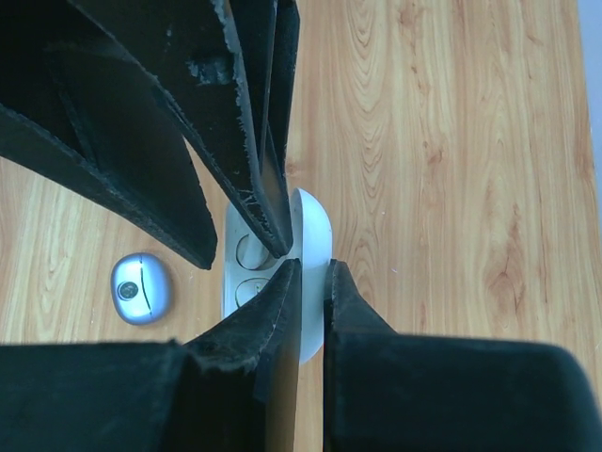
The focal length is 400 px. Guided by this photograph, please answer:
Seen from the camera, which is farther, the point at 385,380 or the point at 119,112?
the point at 119,112

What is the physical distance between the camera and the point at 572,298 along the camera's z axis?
475mm

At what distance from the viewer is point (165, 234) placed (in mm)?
120

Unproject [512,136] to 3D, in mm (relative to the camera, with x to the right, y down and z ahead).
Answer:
(271, -115, 499)

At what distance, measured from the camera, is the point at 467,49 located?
508 millimetres

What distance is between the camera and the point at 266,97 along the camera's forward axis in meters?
0.105

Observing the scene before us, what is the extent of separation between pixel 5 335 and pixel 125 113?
34.1 cm

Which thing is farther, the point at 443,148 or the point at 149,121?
the point at 443,148

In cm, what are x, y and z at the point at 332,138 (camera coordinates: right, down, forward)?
(3.6, -9.7, 44.7)

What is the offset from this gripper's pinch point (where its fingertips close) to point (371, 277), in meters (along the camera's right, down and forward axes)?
(0.072, 0.038, 0.279)

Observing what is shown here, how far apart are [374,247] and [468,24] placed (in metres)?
0.332

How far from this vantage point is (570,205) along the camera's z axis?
49.9 cm

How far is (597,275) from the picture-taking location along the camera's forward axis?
489 mm

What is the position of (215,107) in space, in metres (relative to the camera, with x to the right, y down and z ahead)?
(-0.017, -0.024, 0.081)

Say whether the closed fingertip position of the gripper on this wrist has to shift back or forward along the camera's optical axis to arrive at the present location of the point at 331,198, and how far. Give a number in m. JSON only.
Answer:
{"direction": "forward", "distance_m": 0.285}

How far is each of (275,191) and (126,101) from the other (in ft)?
0.154

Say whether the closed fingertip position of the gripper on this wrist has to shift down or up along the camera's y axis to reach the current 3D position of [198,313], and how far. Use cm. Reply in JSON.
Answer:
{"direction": "down", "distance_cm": 6.5}

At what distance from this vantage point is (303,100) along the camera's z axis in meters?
0.447

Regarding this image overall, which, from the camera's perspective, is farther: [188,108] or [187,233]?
[187,233]

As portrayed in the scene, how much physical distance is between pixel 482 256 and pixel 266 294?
416mm

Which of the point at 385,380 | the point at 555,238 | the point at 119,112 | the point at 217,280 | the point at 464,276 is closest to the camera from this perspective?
the point at 385,380

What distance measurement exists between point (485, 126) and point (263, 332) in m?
0.499

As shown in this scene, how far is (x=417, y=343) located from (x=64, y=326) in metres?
0.402

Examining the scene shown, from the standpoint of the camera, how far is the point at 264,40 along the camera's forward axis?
10.2cm

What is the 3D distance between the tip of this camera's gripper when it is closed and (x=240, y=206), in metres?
0.048

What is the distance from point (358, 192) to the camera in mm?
443

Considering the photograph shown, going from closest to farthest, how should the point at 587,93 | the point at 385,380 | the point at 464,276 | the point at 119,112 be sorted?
the point at 385,380, the point at 119,112, the point at 464,276, the point at 587,93
